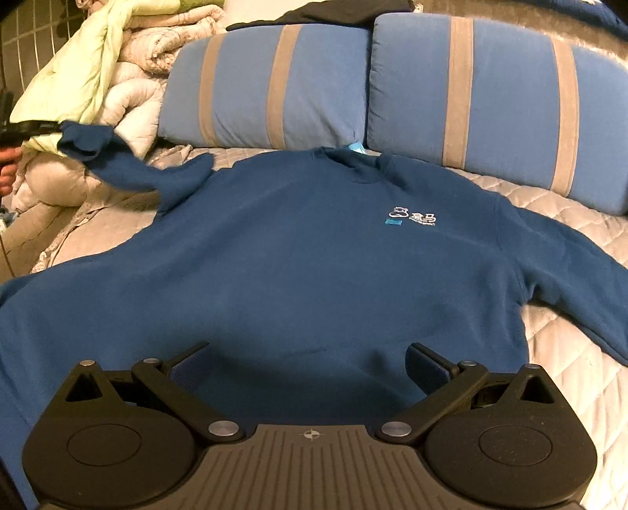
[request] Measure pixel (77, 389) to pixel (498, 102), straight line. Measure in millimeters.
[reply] I'd say 592 millimeters.
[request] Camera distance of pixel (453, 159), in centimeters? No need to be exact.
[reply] I'd estimate 46 centimeters.
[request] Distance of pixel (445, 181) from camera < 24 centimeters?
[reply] no
